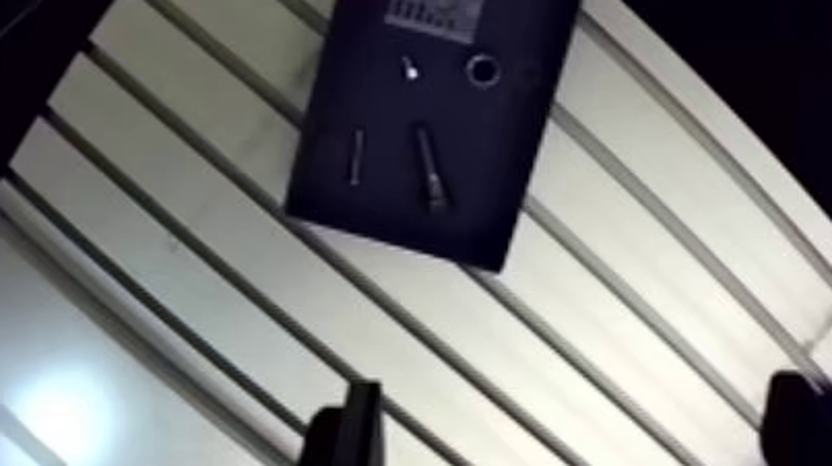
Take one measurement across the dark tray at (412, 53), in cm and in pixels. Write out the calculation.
True span ≈ 12.7 cm
Endpoints: (330, 31), (553, 93)
Span in the image = √((553 - 330)² + (93 - 31)²) = 231 px
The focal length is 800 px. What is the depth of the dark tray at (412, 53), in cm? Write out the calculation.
Depth = focal length × true span / span in the image = 800 × 12.7 / 231 = 44.0 cm
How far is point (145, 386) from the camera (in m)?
0.479
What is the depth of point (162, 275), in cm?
47.2
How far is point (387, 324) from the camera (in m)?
0.476
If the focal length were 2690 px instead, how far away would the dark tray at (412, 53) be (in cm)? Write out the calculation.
Depth = focal length × true span / span in the image = 2690 × 12.7 / 231 = 147.9 cm
